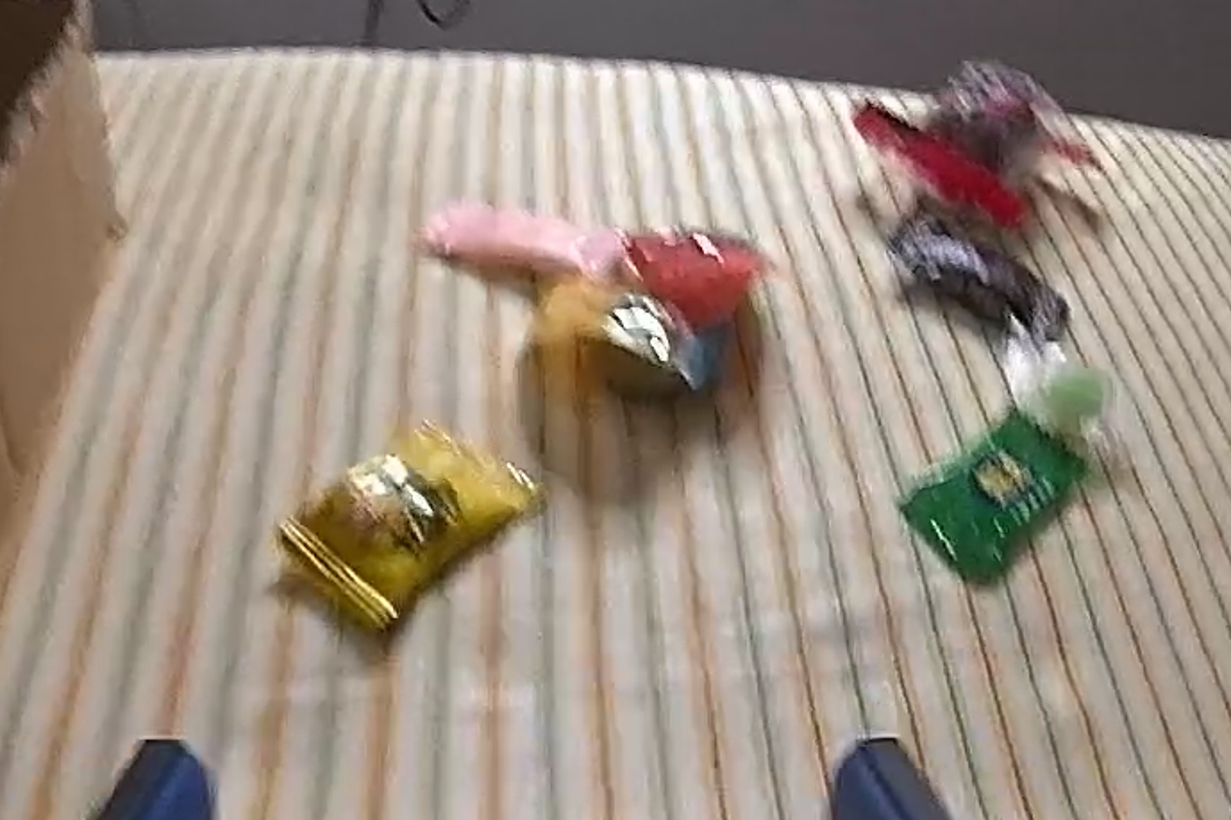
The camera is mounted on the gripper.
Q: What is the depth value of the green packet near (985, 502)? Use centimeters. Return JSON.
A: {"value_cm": 21.7}
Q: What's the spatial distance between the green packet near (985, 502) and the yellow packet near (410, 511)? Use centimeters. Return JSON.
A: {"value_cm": 11.9}
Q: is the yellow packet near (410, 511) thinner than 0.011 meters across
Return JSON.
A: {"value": false}
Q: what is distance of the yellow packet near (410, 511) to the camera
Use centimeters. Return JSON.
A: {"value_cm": 19.8}
